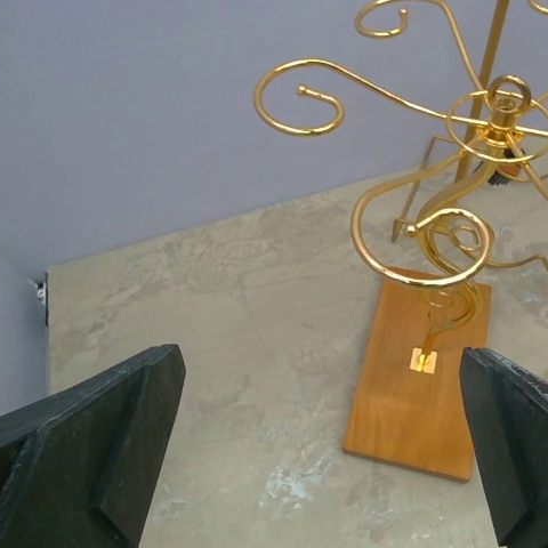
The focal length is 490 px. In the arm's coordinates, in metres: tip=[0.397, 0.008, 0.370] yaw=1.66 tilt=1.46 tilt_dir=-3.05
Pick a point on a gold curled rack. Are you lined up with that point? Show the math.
Gold curled rack: pixel (490, 143)
Spot straight below the gripper: (351, 537)
Error right in the picture ≈ 0.082 m
Error up in the picture ≈ 0.138 m
Picture right, in the arm's axes = (cos(yaw), sin(yaw)) = (cos(1.66), sin(1.66)) = (-0.089, 0.996)
Picture up, in the arm's axes = (-sin(yaw), cos(yaw)) = (-0.996, -0.089)
Move = error right × picture right + error up × picture up = 0.082 × (-0.089, 0.996) + 0.138 × (-0.996, -0.089) = (-0.145, 0.069) m
New position = tip + move = (0.397, 0.008) + (-0.145, 0.069) = (0.252, 0.077) m
Distance to move = √((-0.145)² + 0.069²) = 0.161 m
Lined up (within 0.02 m)? 0.161 ≥ 0.02, so no
